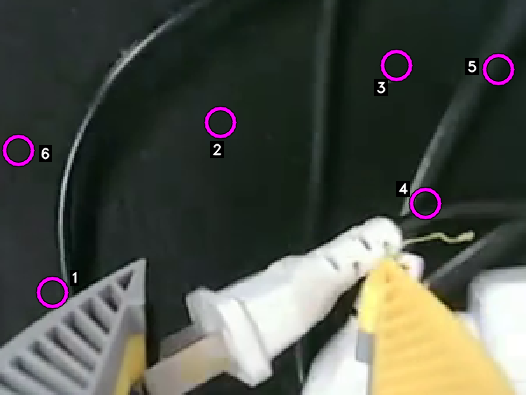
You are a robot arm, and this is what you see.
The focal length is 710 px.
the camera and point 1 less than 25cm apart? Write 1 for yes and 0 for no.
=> 1
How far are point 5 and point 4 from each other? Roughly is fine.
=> 3cm
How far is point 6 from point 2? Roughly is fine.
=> 4cm
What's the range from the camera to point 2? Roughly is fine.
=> 14cm
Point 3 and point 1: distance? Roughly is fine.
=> 8cm
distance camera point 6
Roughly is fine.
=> 14cm
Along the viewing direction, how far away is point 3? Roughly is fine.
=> 14cm
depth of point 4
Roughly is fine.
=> 15cm
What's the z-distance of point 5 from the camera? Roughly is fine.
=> 14cm
